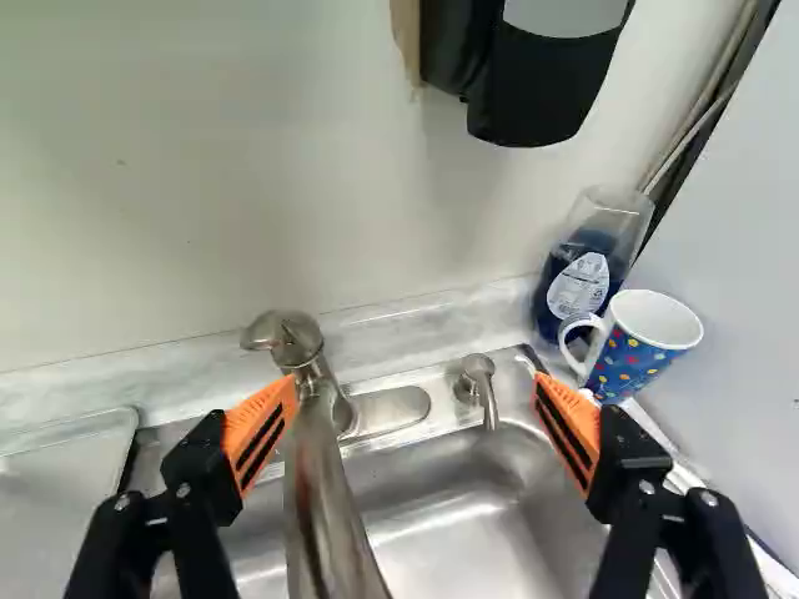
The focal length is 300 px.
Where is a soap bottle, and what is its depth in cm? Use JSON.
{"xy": [594, 250], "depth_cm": 33.1}
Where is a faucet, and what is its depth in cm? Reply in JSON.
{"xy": [331, 562], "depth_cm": 13.7}
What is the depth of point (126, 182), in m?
0.243
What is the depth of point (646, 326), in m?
0.326
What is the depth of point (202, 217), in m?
0.278
